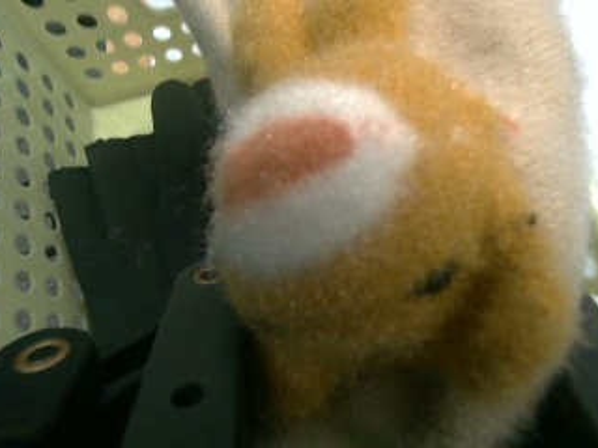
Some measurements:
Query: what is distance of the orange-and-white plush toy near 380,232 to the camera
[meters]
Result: around 0.051 meters
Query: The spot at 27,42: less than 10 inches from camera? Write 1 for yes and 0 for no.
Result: 1
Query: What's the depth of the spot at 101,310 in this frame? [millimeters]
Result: around 175 millimeters
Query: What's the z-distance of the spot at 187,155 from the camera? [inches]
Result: around 7.6 inches
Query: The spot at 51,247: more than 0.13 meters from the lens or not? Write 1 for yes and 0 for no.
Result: 1
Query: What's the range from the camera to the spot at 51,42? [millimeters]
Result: around 206 millimeters
